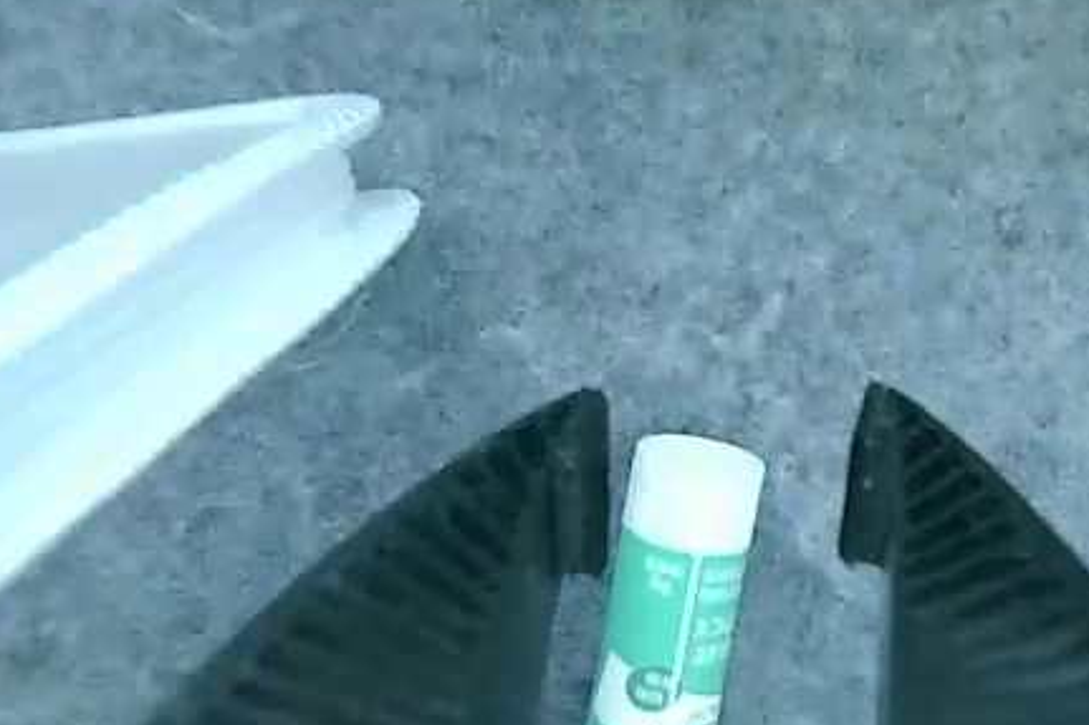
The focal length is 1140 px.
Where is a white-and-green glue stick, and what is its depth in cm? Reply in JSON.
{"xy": [668, 640], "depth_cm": 16.5}
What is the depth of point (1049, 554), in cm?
10.2
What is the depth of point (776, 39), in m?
0.180
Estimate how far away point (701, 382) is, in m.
0.181
